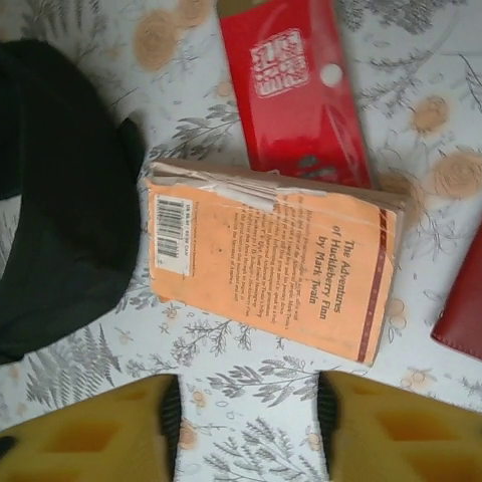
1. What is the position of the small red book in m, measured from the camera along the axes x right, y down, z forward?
(0.031, -0.101, 0.253)
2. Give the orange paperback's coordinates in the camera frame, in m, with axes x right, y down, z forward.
(0.018, 0.021, 0.260)
